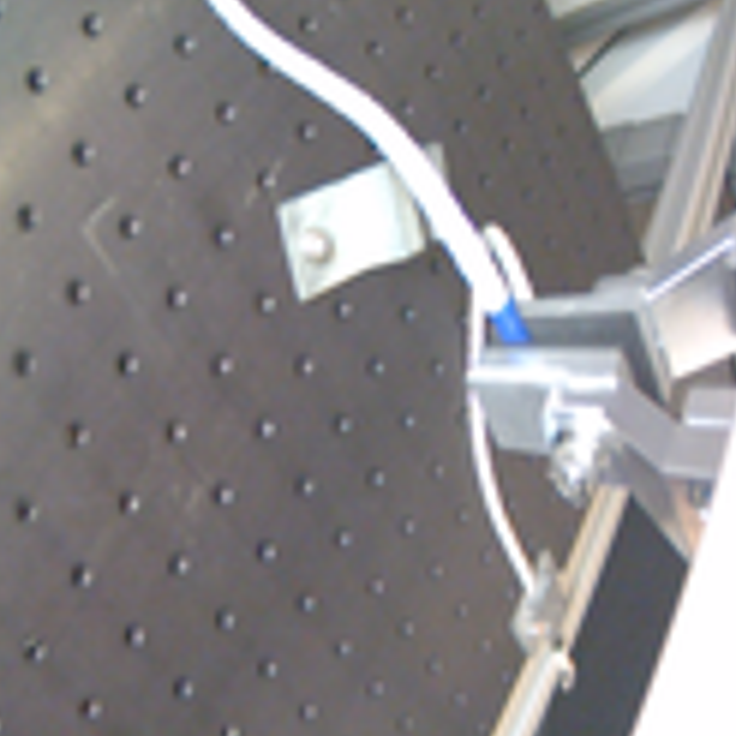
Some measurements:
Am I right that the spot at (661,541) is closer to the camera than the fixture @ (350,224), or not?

No

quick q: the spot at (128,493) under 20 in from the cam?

Yes

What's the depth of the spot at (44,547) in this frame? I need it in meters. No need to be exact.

0.18 m

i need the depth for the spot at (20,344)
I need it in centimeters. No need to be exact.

18 cm

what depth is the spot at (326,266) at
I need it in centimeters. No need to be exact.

25 cm

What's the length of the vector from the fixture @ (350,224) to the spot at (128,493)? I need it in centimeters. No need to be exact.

12 cm

